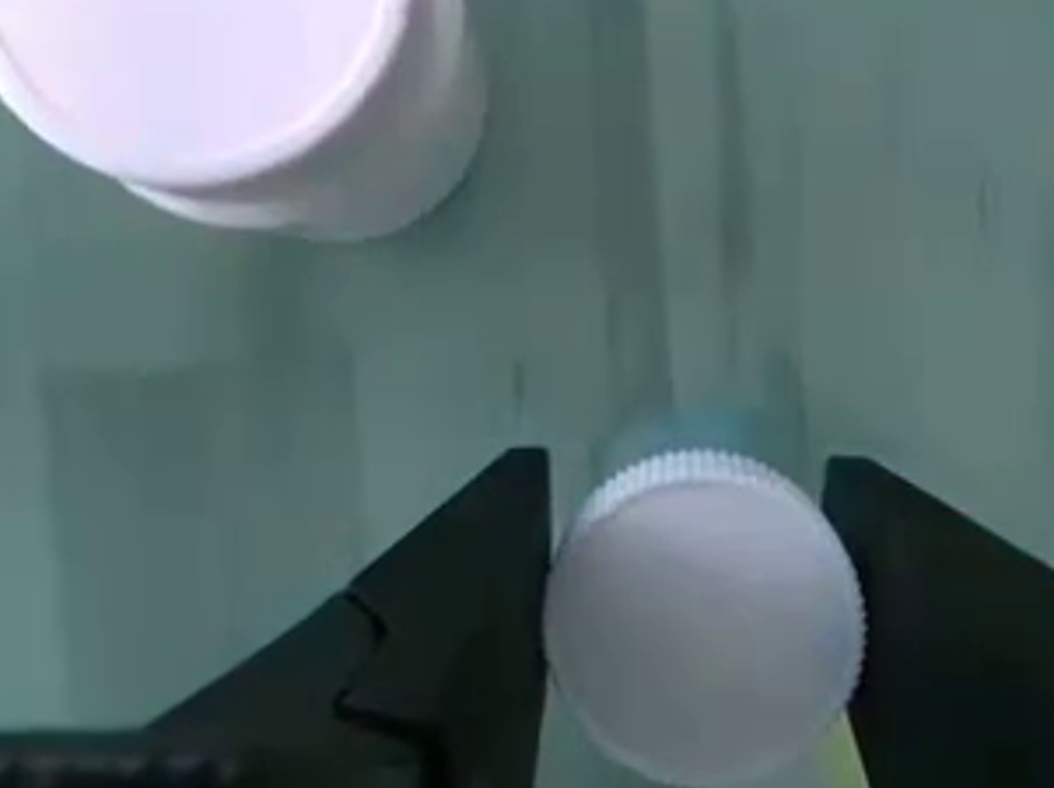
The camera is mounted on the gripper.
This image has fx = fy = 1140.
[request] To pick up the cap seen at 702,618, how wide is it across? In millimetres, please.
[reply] 24 millimetres
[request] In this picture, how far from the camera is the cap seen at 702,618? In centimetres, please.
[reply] 8.8 centimetres
